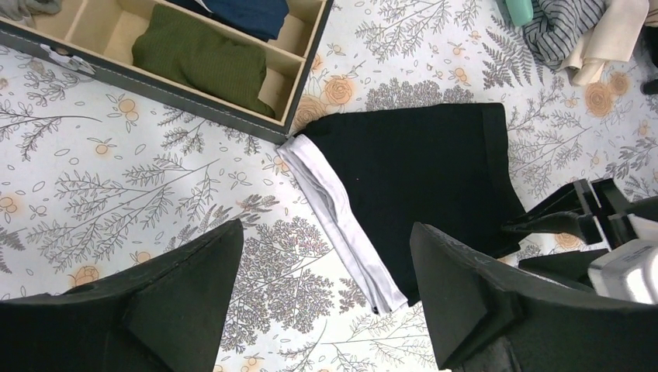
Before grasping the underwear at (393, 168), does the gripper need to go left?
nope
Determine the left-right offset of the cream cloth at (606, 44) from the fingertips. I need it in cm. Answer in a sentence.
The arm's lateral step to align the jaws with the cream cloth at (606, 44) is 29.8 cm right.
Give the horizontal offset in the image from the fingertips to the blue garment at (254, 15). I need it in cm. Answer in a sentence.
The lateral shift required before the jaws line up with the blue garment at (254, 15) is 5.9 cm left.
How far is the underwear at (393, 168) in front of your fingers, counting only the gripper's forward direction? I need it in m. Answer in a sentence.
The axial distance from the jaws to the underwear at (393, 168) is 0.145 m.
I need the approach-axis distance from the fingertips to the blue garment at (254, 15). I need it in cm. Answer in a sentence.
The remaining forward travel before the fingers are even with the blue garment at (254, 15) is 19.7 cm.
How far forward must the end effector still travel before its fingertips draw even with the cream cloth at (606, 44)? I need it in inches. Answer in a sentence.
Counting only the direction the gripper points, the cream cloth at (606, 44) is ahead of the jaw tips by 10.5 in.
